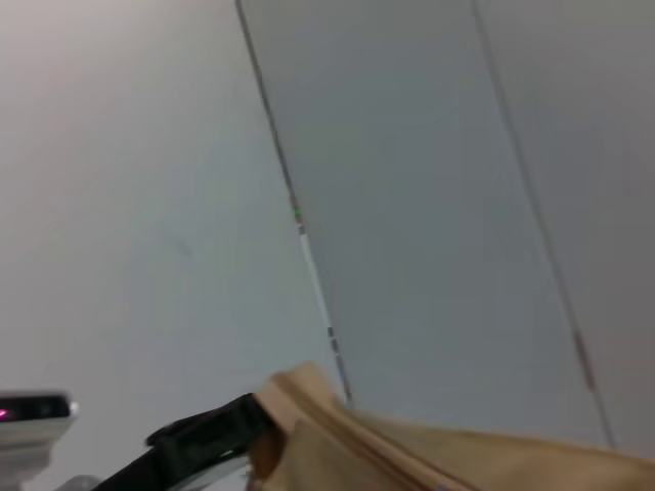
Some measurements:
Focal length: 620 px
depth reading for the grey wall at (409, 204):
67.2 centimetres.
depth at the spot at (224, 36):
86.3 centimetres.
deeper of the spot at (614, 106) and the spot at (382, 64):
The spot at (382, 64).
